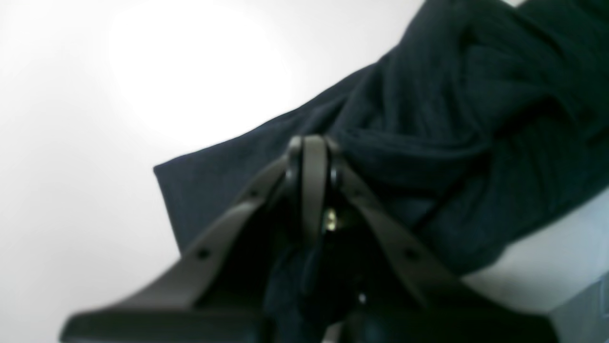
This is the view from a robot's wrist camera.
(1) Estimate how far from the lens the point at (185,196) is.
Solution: Approximately 15.6cm.
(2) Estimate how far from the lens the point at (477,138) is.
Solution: Approximately 13.2cm.
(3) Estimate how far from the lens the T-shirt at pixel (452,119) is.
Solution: Approximately 13.2cm.
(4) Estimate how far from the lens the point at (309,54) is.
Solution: Approximately 15.8cm.
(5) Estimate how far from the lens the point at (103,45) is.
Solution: Approximately 16.5cm.
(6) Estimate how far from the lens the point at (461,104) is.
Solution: Approximately 13.2cm.
